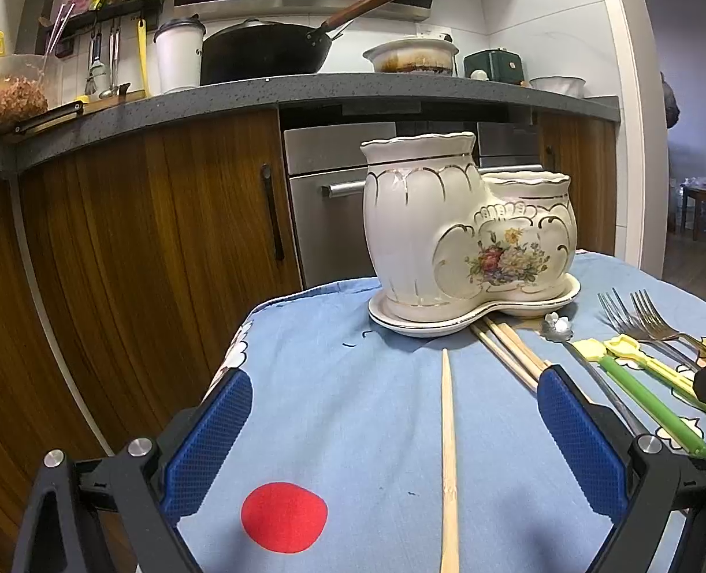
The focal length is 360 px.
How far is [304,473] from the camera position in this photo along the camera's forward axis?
0.515ft

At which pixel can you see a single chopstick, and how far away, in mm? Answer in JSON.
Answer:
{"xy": [446, 485], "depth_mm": 138}

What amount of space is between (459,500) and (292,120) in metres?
0.567

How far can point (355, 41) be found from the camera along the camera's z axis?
3.363 ft

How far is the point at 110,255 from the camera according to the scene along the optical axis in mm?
460

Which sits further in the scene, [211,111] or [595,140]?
[595,140]

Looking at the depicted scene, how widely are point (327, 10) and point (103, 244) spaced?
1.028 m

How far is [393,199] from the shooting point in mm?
228

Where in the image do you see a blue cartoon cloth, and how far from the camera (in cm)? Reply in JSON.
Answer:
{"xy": [338, 386], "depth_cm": 22.2}

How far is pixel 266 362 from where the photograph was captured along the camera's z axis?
0.254 meters

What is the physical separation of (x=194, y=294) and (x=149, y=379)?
180 millimetres

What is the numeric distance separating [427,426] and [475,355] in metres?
0.079

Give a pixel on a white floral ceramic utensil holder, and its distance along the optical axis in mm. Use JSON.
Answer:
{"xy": [468, 231], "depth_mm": 225}

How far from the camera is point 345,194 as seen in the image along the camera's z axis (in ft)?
1.786

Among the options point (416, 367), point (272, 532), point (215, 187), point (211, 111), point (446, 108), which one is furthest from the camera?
point (446, 108)

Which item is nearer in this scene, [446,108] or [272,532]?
[272,532]

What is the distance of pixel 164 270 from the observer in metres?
0.502

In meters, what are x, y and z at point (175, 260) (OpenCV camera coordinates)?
(-0.277, -0.038, 0.505)

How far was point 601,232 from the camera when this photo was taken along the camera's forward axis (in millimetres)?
911

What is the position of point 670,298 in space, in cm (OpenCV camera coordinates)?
(30.4, 1.5, 24.2)
